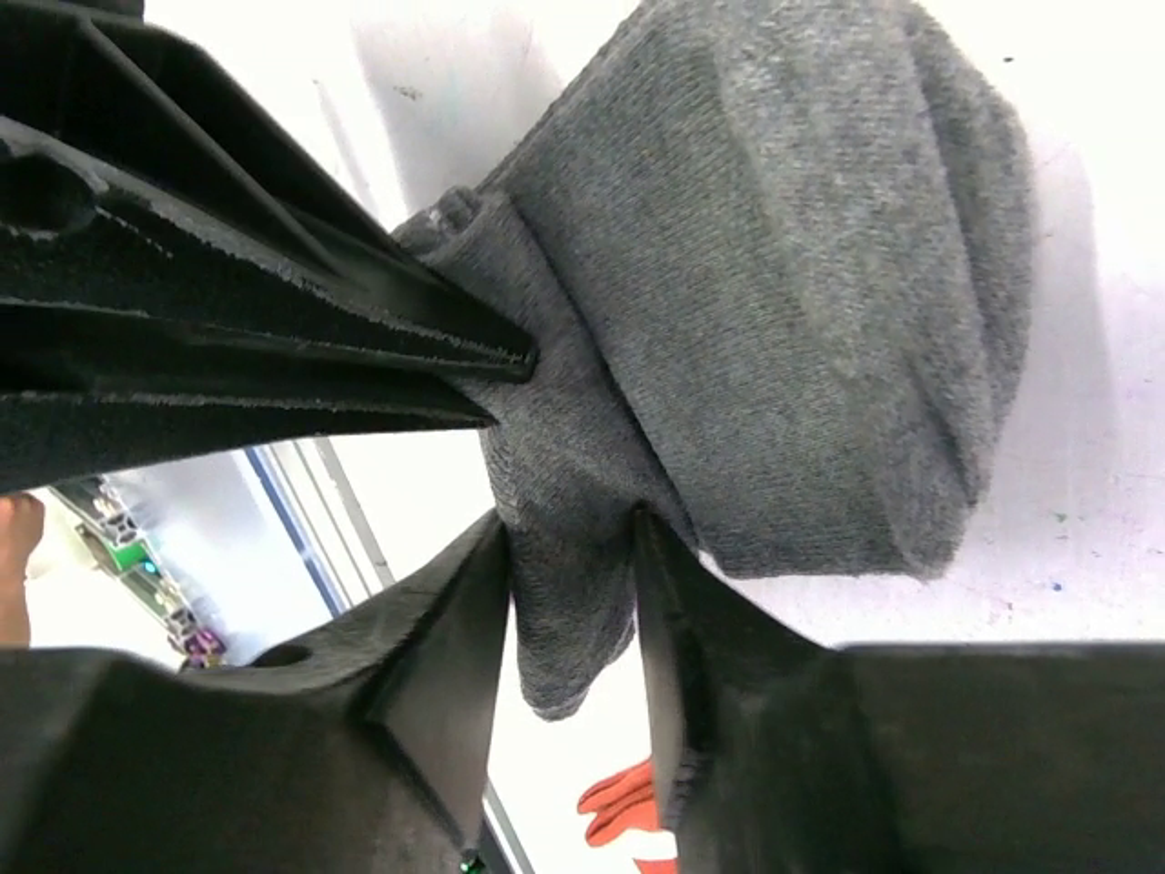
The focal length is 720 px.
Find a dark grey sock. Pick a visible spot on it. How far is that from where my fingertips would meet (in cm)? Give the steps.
Where the fingertips would meet: at (571, 522), depth ≈ 14.9 cm
Dark grey sock: at (758, 235), depth ≈ 10.3 cm
Forward = object depth - fingertip depth = 10.3 - 14.9 = -4.6 cm
Right of the fingertips ≈ 2.8 cm
Down from the fingertips ≈ -4.7 cm
Straight-line distance = √(forward² + right² + down²) = √((-4.6)² + 2.8² + (-4.7)²) = 7.1 cm
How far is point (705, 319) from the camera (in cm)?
11.5
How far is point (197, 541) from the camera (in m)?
0.530
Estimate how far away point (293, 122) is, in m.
0.178
